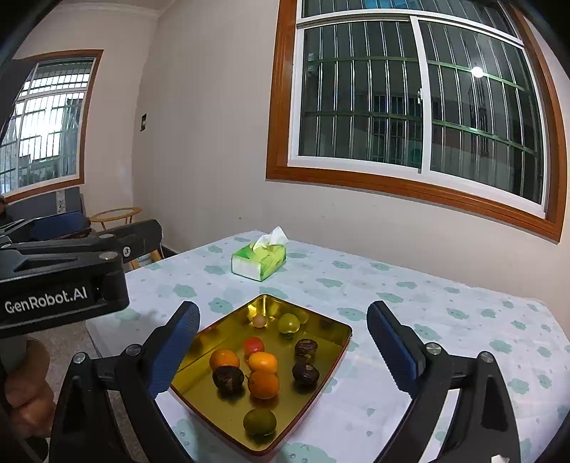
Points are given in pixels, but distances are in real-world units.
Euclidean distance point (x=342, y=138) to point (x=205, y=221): 1.042 m
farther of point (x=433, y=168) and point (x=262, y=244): Point (x=433, y=168)
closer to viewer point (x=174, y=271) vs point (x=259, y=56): Point (x=174, y=271)
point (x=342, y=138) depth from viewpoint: 1.047 m
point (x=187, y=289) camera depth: 0.461 m
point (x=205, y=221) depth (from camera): 1.469 m
